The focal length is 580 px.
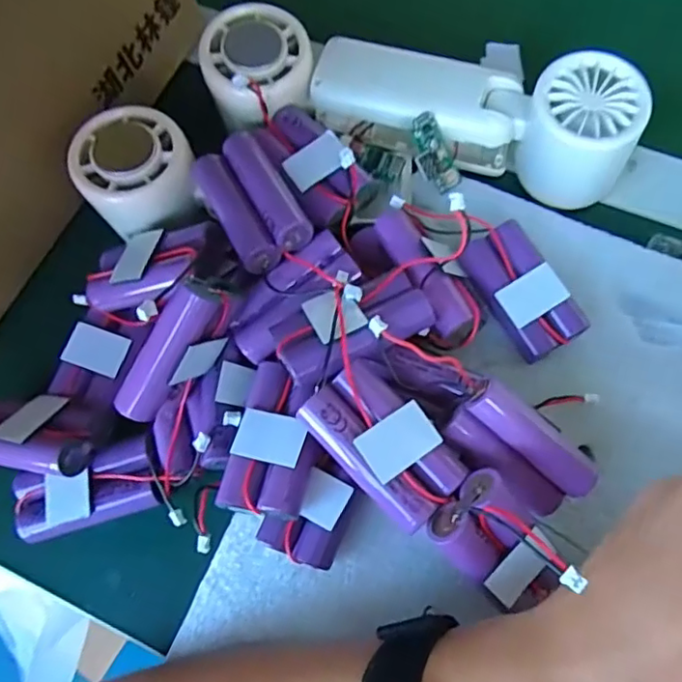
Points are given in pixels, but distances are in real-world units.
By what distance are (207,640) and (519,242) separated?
23.5cm

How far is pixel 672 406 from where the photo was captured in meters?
0.26

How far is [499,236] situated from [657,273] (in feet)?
0.28

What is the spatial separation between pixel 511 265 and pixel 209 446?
0.16 metres

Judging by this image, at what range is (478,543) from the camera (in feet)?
0.69

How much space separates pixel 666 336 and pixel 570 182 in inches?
3.61

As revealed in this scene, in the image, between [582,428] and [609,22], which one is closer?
[582,428]

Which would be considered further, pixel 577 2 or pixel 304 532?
pixel 577 2

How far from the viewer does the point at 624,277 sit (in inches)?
11.13

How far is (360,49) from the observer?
0.32 m

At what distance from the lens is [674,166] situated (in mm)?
307

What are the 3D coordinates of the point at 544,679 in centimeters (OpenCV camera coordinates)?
(6.1, 10.2, 16.4)

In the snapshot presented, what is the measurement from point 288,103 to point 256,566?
0.23 metres

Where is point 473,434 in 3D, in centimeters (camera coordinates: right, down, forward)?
(5.4, 3.8, 22.9)

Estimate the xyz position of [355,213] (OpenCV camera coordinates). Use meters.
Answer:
(0.009, -0.065, 0.301)

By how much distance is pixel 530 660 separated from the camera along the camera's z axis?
0.562ft

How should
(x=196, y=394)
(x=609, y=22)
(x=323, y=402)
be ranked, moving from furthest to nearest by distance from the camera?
(x=609, y=22)
(x=196, y=394)
(x=323, y=402)

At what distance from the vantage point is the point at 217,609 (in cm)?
26.9

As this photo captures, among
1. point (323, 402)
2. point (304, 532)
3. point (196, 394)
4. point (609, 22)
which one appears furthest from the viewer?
point (609, 22)

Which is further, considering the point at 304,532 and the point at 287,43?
the point at 287,43

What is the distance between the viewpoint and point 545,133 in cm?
27.2

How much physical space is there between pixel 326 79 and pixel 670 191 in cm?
19.6

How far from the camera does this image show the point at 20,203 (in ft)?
1.07
